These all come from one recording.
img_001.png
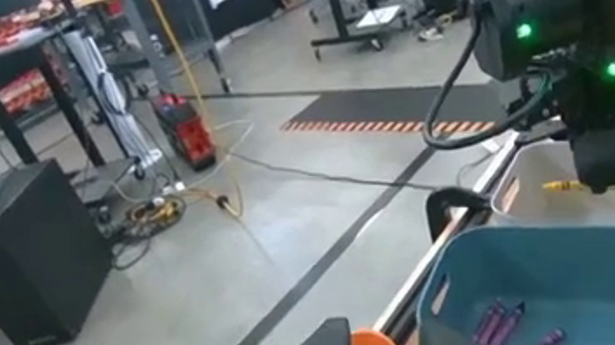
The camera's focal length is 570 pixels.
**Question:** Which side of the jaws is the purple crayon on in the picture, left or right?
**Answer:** Right

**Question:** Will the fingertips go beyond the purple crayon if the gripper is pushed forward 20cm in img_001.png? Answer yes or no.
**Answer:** No

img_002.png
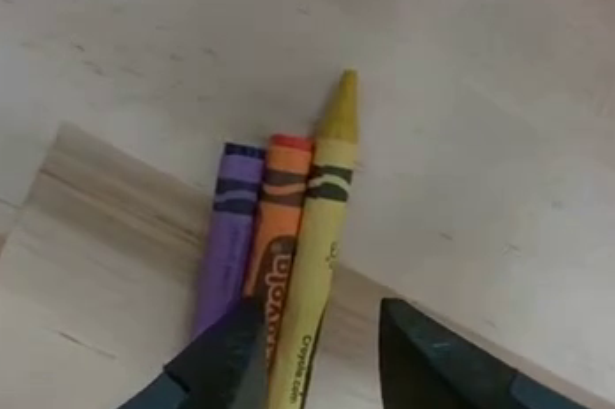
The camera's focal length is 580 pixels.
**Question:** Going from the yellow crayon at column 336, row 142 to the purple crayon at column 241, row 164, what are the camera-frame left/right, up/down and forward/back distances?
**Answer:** Left: 1.8cm, then down: 0.4cm, then forward: 0.0cm

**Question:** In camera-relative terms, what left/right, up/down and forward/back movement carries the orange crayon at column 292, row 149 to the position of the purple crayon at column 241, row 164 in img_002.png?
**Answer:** Left: 1.0cm, then down: 0.3cm, then forward: 0.1cm

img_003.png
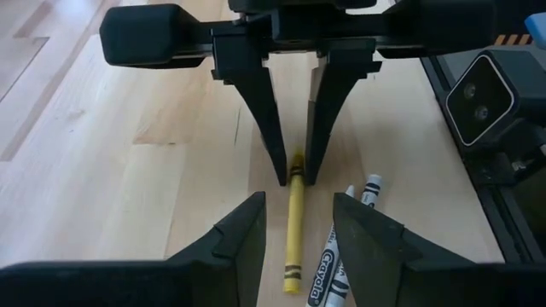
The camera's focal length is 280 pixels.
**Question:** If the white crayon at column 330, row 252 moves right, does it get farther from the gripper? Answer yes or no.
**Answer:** Yes

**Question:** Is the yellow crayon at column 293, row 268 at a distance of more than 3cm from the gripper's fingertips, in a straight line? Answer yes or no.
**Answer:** Yes

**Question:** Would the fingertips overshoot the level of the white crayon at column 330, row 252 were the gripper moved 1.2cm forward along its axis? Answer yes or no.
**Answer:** No

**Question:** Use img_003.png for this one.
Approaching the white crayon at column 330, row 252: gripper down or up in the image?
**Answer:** Down

